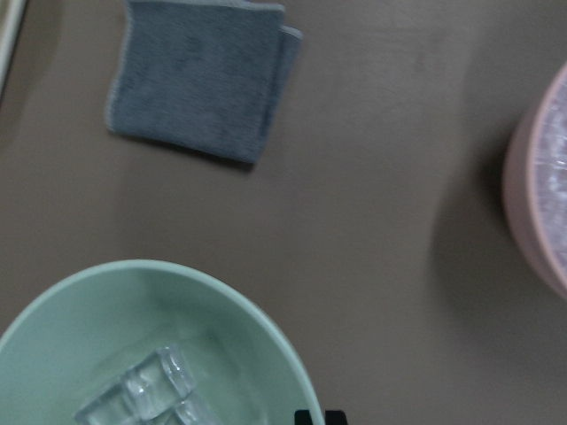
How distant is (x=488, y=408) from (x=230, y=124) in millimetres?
293

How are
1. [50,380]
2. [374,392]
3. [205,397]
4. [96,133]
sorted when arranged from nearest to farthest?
1. [50,380]
2. [205,397]
3. [374,392]
4. [96,133]

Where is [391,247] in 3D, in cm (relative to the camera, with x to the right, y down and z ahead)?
(8.3, 2.8, 31.9)

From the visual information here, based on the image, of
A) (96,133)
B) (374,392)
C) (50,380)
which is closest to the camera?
(50,380)

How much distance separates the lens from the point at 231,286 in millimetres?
319

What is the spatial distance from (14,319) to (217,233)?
0.176 m

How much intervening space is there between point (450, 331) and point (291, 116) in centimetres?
20.7

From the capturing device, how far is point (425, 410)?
1.017 feet

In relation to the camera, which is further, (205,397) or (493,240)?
(493,240)

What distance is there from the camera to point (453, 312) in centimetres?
31.4

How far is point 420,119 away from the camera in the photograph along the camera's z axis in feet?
1.062

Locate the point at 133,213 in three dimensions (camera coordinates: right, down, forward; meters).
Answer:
(-0.121, 0.002, 0.327)

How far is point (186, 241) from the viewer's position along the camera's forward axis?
0.324m

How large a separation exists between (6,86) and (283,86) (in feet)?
0.749

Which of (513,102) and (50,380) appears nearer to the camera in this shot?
(50,380)

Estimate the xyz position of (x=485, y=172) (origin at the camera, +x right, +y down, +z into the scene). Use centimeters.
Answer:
(15.6, -3.0, 31.9)

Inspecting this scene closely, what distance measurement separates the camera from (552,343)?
311 mm

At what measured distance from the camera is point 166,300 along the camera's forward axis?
18.7cm

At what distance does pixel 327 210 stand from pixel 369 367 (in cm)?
12.5

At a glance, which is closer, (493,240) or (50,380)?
(50,380)

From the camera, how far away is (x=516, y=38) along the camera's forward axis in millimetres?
325

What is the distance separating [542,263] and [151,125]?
0.979 ft

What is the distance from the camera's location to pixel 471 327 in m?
0.313
